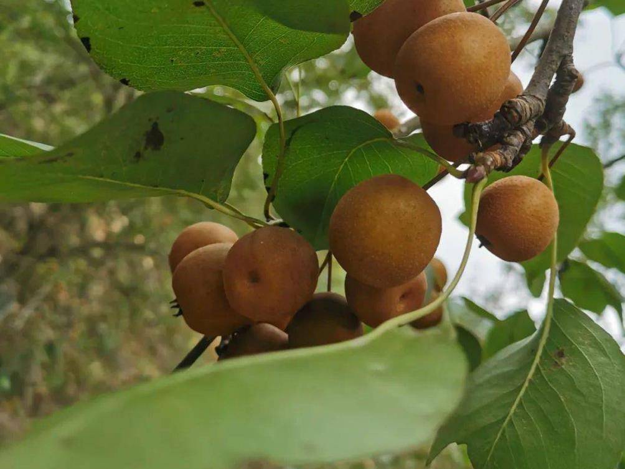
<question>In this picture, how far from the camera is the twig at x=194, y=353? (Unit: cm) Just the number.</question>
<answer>28.3</answer>
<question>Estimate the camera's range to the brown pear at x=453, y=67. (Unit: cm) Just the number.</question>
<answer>23.7</answer>
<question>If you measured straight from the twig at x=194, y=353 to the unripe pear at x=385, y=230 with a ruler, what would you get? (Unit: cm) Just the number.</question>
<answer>7.8</answer>
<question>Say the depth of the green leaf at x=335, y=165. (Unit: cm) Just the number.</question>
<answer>27.8</answer>
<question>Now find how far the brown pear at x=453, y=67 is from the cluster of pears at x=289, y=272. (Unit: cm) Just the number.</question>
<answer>6.4</answer>
